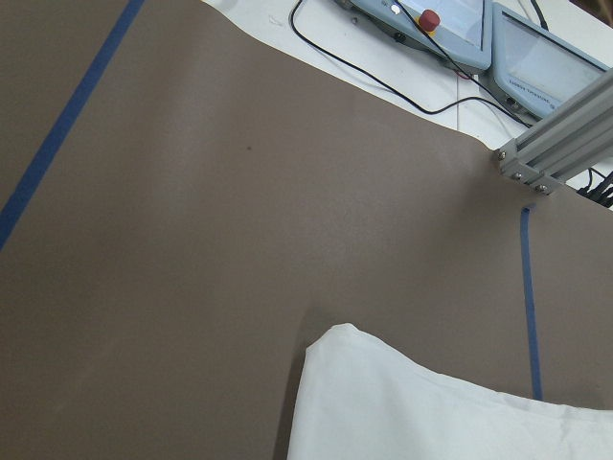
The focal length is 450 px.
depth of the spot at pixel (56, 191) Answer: About 27.2 centimetres.
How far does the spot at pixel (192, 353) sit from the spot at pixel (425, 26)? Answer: About 57.1 centimetres.
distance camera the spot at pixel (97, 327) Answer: About 25.0 centimetres.
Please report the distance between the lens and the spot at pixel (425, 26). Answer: About 63.4 centimetres.
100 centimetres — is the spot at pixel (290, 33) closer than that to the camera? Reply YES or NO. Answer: YES.
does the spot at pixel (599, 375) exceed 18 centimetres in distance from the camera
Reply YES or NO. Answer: YES.
